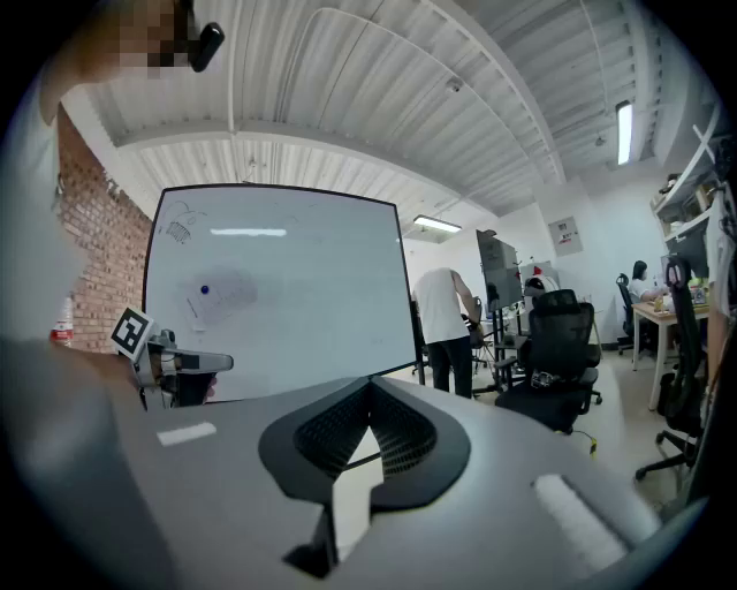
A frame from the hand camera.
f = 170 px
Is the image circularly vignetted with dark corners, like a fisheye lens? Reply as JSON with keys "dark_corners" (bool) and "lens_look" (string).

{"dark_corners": true, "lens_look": "fisheye"}

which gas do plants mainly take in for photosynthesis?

Carbon dioxide

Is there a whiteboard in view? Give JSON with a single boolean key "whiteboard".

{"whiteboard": true}

Where along the depth axis is the spot near x=232, y=292, counting from the camera, in centimetres? No need to be exact. Leave out the unit.

54

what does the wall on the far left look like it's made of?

It looks like it's made of reddish brick.

